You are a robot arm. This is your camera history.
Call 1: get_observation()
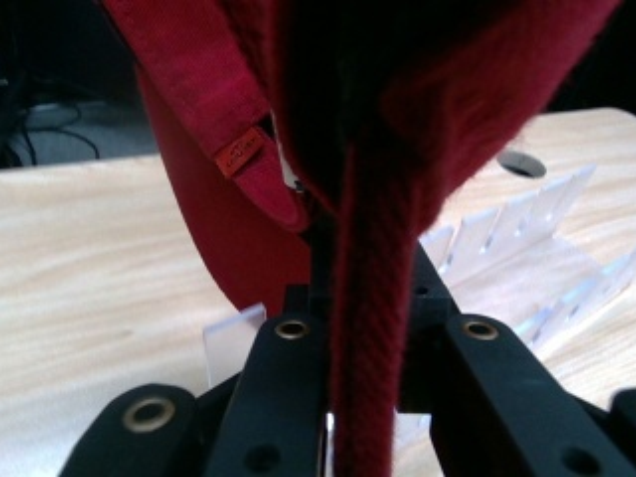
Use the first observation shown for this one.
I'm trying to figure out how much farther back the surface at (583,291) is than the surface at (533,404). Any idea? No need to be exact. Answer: 6 inches
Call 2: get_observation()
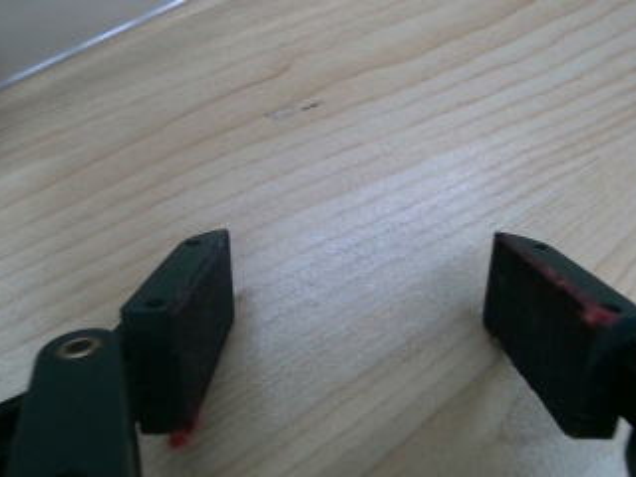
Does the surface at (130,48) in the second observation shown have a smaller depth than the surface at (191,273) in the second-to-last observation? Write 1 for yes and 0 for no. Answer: 1
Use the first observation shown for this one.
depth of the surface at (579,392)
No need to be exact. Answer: 10 inches
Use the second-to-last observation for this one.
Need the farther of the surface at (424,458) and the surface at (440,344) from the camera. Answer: The surface at (424,458)
